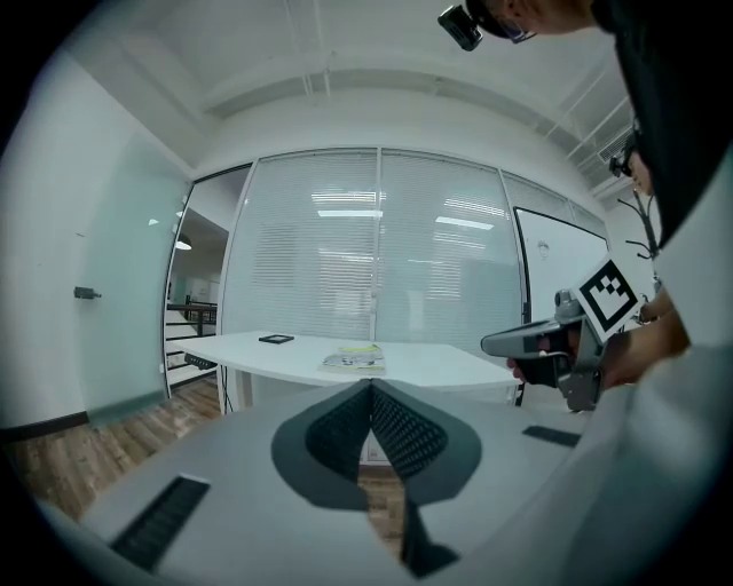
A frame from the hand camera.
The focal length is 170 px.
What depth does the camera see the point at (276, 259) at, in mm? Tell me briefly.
The point at (276, 259) sits 1073 millimeters from the camera.
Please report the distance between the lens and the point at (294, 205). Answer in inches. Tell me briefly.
The point at (294, 205) sits 44.0 inches from the camera.
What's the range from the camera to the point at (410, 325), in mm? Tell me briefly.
The point at (410, 325) appears at a camera distance of 1006 millimeters.
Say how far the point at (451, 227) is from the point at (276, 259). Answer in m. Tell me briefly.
Between the point at (451, 227) and the point at (276, 259), the distance is 1.201 meters.
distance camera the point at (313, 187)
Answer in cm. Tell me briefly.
Along the camera's viewing axis, the point at (313, 187) is 113.1 centimeters out.
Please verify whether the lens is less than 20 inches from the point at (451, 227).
No.
